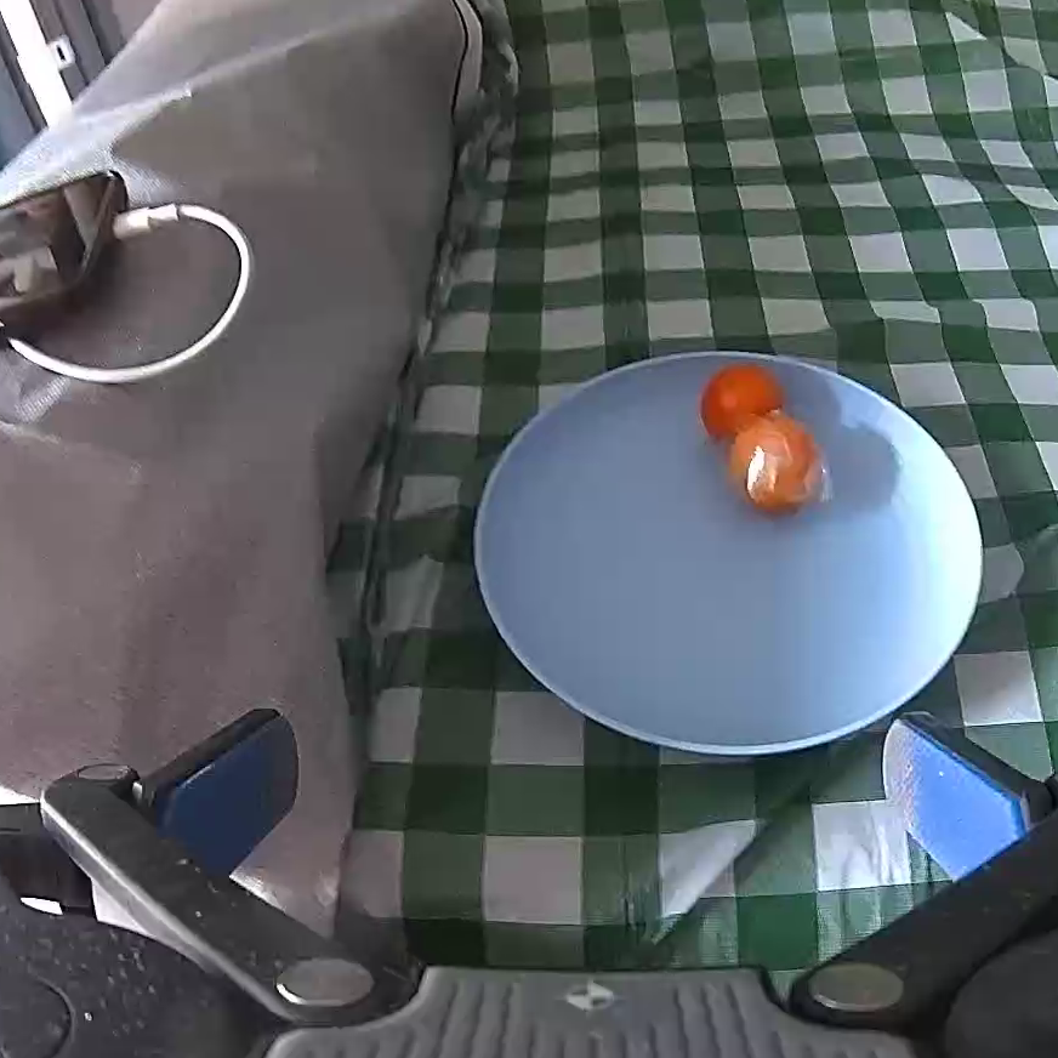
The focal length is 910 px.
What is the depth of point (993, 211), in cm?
49.5
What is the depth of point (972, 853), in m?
0.105
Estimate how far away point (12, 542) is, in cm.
20.8
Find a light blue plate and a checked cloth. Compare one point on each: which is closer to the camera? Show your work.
Light blue plate: pixel (693, 620), depth ≈ 33.5 cm
Checked cloth: pixel (896, 28), depth ≈ 55.9 cm
Depths: 33.5 < 55.9
Answer: light blue plate
